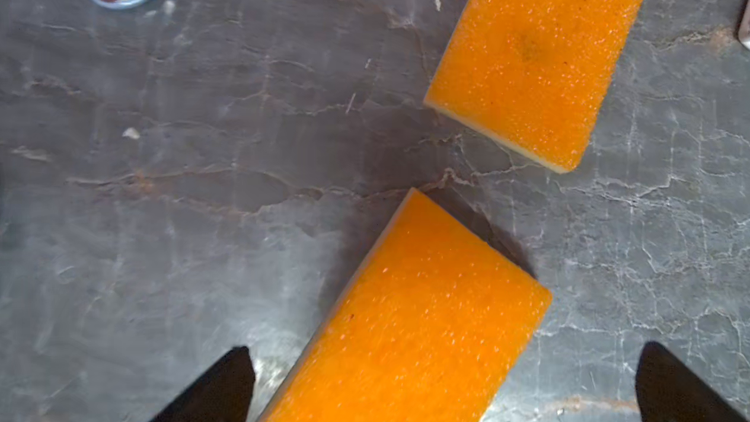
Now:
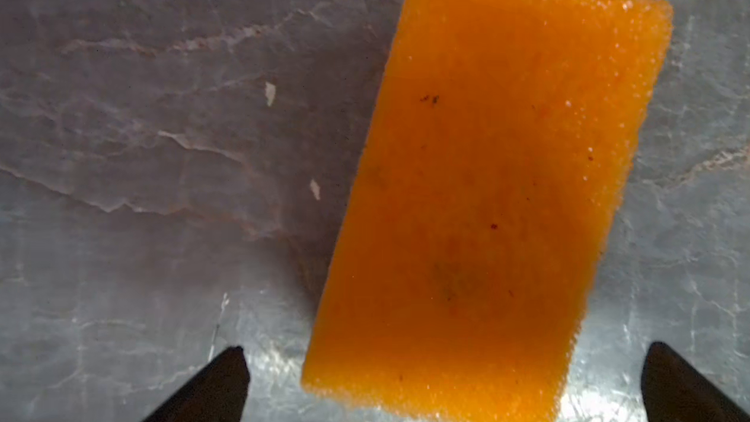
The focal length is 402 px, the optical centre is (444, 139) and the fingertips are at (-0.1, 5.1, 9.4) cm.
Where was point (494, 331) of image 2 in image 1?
[552, 84]
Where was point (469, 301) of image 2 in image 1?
[538, 63]
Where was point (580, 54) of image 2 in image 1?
out of view
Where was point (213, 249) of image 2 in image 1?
[367, 28]
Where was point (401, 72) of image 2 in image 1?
out of view
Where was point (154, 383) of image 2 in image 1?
[311, 110]
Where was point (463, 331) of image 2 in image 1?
[533, 81]
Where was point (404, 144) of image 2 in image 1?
out of view
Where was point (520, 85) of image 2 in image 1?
out of view
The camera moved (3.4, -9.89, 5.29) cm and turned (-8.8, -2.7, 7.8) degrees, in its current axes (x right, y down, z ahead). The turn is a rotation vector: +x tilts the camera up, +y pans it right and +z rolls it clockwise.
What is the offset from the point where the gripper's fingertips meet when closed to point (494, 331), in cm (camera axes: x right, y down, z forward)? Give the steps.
Same point in image 1: (552, 84)
Lens distortion: small
Corrected for the turn = (552, 84) rotated by (8.8, 2.7, -7.8) degrees = (564, 2)
Parallax in y = 2 - 331 = -329 px
Pixels from centre = 2 - 139 = -137 px
Depth = (focal length * move down - pixels from centre * move ahead) / parallax = (402 * (-9.89) - (-137) * 5.29) / (-329) = (-3975.78 - (-724.73)) / (-329) = -3251.05 / (-329) = 9.9 cm
Right of the camera ~ 1.3 cm
Down from the camera ~ 4.4 cm
From the fingertips = (right, down, depth) - fingertips = (1.3, 4.4, 9.9) - (-0.1, 5.1, 9.4) = (1.4, -0.7, 0.5) cm
Is that point where the fingertips would close? maybe
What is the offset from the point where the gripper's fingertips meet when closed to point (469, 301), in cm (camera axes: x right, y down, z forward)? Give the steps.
Same point in image 1: (538, 63)
Lens distortion: small
Corrected for the turn = (538, 63) rotated by (8.8, 2.7, -7.8) degrees = (547, -19)
Parallax in y = -19 - 301 = -320 px
Pixels from centre = -19 - 139 = -158 px
Depth = (focal length * move down - pixels from centre * move ahead) / parallax = (402 * (-9.89) - (-158) * 5.29) / (-320) = (-3975.78 - (-835.82)) / (-320) = -3139.96 / (-320) = 9.8 cm
Right of the camera ~ 0.6 cm
Down from the camera ~ 3.7 cm
From the fingertips = (right, down, depth) - fingertips = (0.6, 3.7, 9.8) - (-0.1, 5.1, 9.4) = (0.7, -1.4, 0.4) cm
Is that point where the fingertips would close? maybe
